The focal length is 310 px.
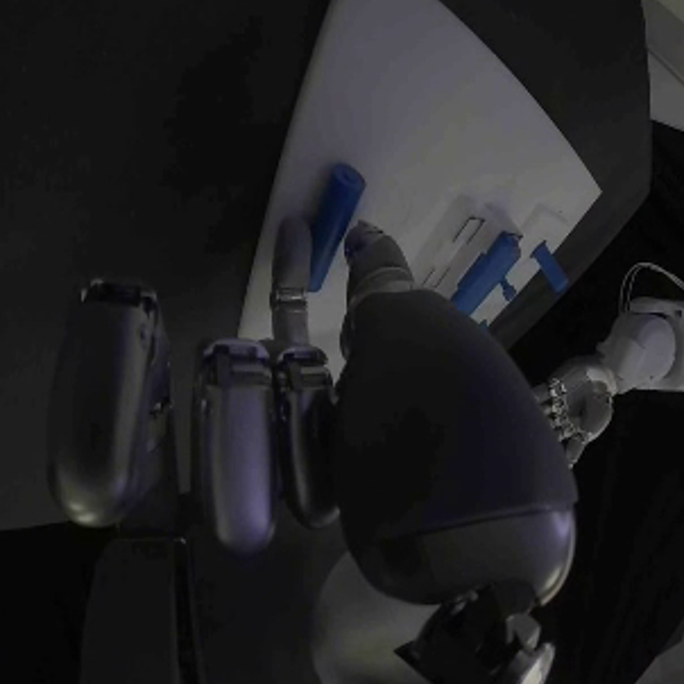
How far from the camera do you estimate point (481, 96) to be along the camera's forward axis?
0.390 ft

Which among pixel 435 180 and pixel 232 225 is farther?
pixel 435 180

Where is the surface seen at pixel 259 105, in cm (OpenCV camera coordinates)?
(-2.8, -6.4, 8.8)

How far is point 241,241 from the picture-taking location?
0.128 m

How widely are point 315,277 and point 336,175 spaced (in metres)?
0.045

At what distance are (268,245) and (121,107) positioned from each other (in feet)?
0.254

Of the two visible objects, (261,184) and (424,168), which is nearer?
(261,184)

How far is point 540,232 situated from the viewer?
0.252 meters

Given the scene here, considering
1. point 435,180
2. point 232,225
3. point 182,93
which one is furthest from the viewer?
point 435,180

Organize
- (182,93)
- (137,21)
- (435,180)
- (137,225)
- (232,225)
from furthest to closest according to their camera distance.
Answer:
(435,180) > (232,225) > (137,225) > (182,93) > (137,21)

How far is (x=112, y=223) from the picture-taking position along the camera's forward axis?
9.1 cm

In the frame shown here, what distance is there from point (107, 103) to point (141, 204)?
0.034 metres

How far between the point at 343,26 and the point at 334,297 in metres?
0.124

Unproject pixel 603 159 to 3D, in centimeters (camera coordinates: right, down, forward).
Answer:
(27.8, -14.7, 22.5)

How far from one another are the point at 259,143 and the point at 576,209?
360 mm

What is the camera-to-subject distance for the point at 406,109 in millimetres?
110

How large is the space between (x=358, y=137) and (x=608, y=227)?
61.2 centimetres

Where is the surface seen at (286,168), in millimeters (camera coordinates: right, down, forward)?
(-21, -53, 107)

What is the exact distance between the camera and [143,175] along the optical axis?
0.282 ft

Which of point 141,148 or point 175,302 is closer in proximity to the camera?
point 141,148

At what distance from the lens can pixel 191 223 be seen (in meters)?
0.109

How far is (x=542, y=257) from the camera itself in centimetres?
26.9

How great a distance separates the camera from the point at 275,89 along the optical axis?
0.284ft
